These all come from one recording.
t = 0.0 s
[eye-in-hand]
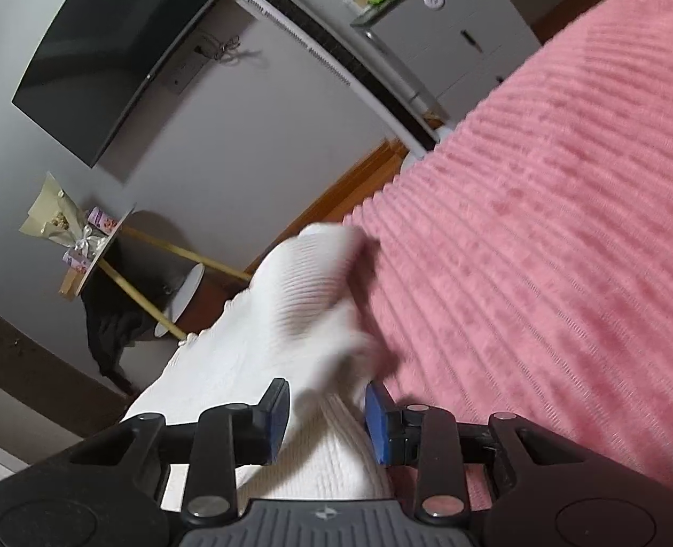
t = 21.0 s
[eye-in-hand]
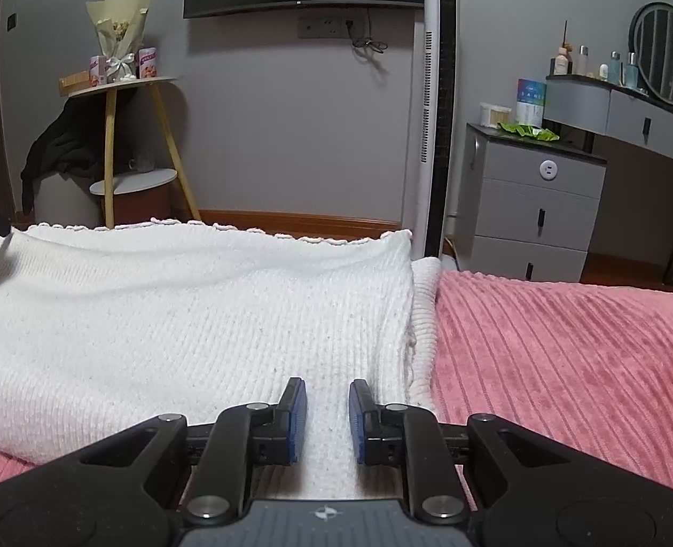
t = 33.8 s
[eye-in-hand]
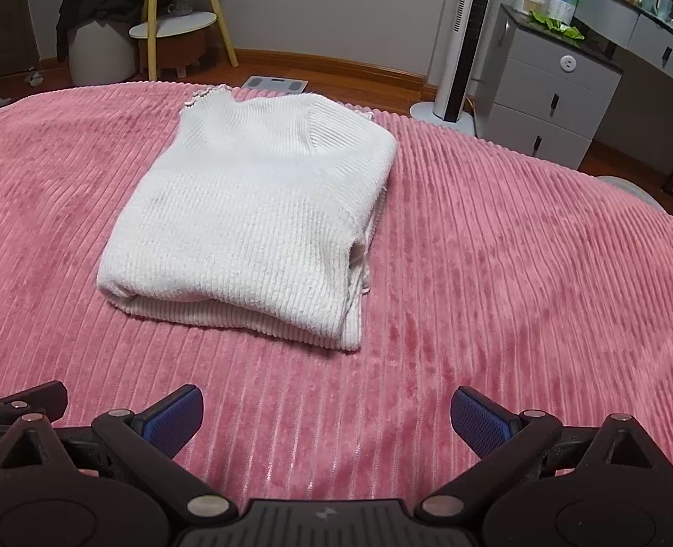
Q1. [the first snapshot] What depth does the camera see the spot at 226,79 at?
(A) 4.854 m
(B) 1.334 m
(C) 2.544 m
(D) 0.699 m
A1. B

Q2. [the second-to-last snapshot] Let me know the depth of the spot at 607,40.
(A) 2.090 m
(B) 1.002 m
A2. B

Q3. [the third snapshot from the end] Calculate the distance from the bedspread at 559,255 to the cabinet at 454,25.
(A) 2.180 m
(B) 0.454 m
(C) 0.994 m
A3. C

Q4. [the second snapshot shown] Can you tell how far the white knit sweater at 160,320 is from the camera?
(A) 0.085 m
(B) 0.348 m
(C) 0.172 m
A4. C

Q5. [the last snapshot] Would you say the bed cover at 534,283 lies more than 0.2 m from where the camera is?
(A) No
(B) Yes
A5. B

